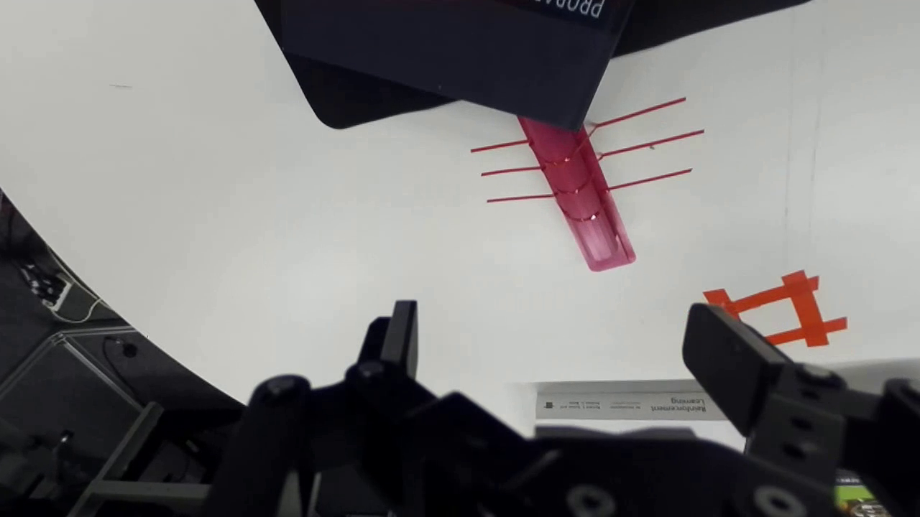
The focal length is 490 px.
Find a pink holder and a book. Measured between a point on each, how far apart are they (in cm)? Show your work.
Pink holder: pixel (574, 194), depth ≈ 39.9 cm
Book: pixel (445, 54), depth ≈ 31.4 cm
Gap in the image plane ≈ 13.0 cm
Depth gap = 39.9 − 31.4 = 8.5 cm
Total distance = √(gap in the image plane² + depth gap²) = √(13.0² + 8.5²) = 15.5 cm
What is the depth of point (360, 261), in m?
0.530
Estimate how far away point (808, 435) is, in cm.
8.7
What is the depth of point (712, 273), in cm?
46.2
